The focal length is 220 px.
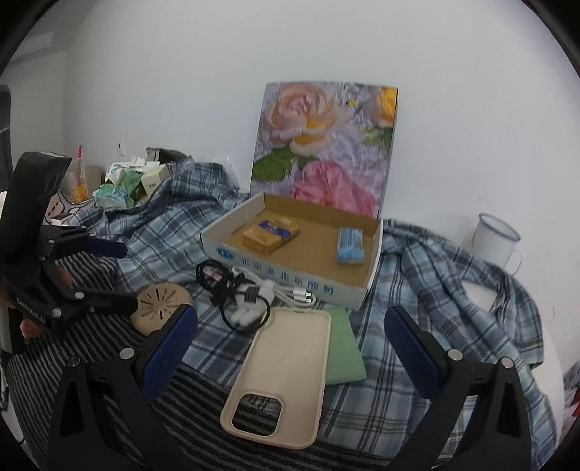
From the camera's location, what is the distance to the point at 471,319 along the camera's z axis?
0.640ft

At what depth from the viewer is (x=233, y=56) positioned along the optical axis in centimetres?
42.9

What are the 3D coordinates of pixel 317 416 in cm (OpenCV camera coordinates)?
(2.1, 12.7, 12.5)

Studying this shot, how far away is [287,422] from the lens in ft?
0.421

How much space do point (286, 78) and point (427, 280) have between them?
0.501 meters

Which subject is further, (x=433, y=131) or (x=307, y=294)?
(x=433, y=131)

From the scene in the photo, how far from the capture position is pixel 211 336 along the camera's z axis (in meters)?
0.211

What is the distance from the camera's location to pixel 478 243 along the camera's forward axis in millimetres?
304

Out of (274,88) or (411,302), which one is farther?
(274,88)

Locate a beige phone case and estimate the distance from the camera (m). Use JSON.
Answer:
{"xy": [283, 377], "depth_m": 0.168}

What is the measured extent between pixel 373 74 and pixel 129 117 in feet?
3.199

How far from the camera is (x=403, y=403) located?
143mm

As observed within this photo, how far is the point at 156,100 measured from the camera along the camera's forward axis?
1.942 feet

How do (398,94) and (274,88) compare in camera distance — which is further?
(274,88)

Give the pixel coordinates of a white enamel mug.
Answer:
(497, 243)

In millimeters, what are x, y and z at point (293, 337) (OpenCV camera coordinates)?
(4, 94, 207)

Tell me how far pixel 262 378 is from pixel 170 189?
44.6 cm

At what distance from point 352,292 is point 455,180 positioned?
0.369 m

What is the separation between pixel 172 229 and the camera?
15.10 inches
